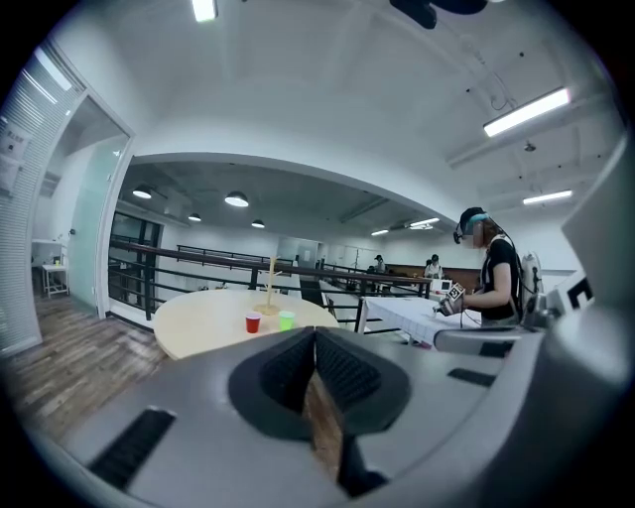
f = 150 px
> Looking at this photo, would you say the spot at pixel 213,303 is nearer to the camera than the red cup at 252,323? Reply YES or NO.
NO
> What depth would a depth sensor at the camera report for the spot at pixel 416,205? Tell me briefly.
About 6 feet from the camera.
> Could you check if the spot at pixel 318,167 is closer to the camera than 7 feet? Reply YES or NO.
YES
> What's the camera's distance to the spot at pixel 345,122? Tell me briefly.
5 feet.
